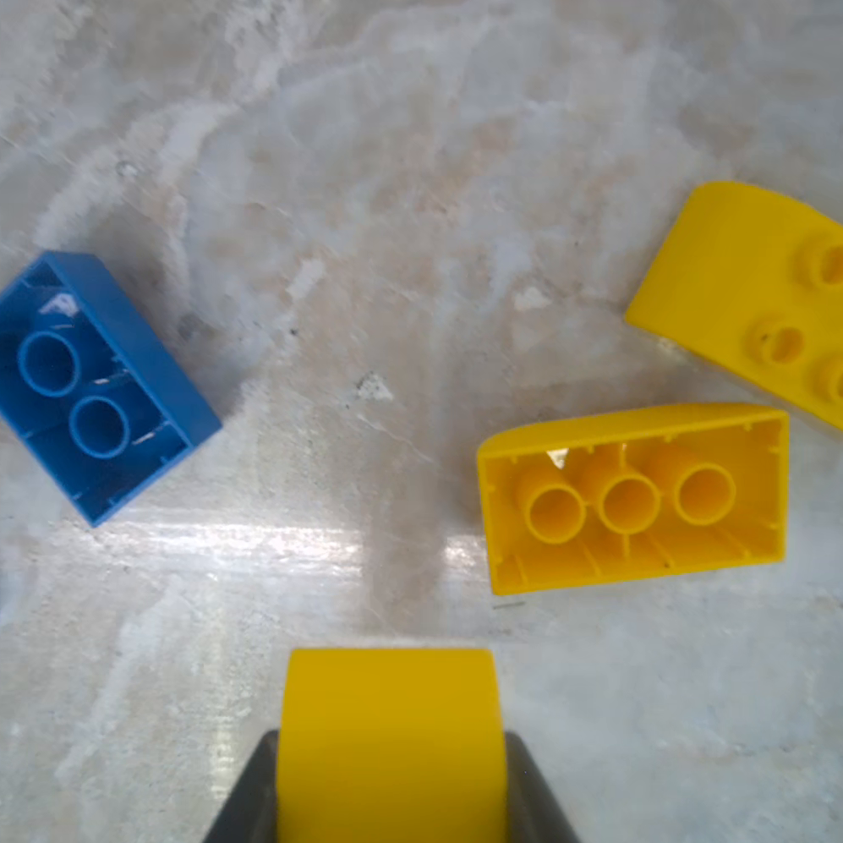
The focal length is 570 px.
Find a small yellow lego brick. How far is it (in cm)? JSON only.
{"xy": [639, 494], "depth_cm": 12.7}
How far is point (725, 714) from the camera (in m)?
0.159
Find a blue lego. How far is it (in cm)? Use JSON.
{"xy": [58, 353], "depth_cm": 12.6}
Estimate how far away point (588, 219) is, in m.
0.131
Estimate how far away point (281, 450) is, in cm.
14.7
